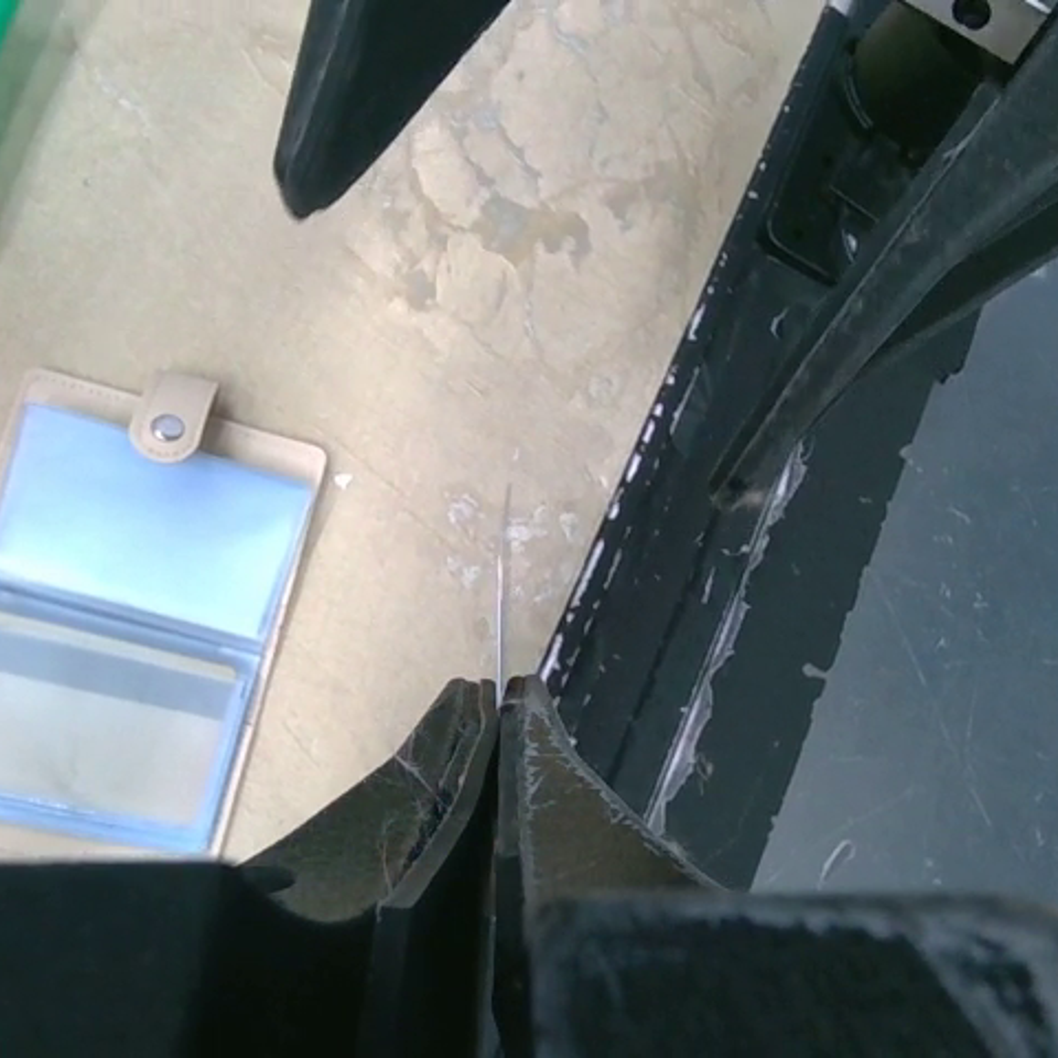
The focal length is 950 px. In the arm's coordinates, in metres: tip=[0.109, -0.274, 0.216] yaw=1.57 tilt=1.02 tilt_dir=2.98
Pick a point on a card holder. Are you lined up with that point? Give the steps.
Card holder: pixel (120, 618)
Spot straight below the gripper: (375, 699)
Error right in the picture: about -0.087 m
Error up in the picture: about 0.026 m
Picture right, in the arm's axes = (cos(yaw), sin(yaw)) = (cos(1.57), sin(1.57)) = (0.001, 1.000)
Picture up, in the arm's axes = (-sin(yaw), cos(yaw)) = (-1.000, 0.001)
Move = error right * picture right + error up * picture up = -0.087 * (0.001, 1.000) + 0.026 * (-1.000, 0.001) = (-0.026, -0.087) m
New position = tip + move = (0.109, -0.274) + (-0.026, -0.087) = (0.083, -0.361) m
Distance to move = sqrt((-0.026)^2 + (-0.087)^2) = 0.091 m
Lined up (within 0.02 m)? 0.091 >= 0.02, so no
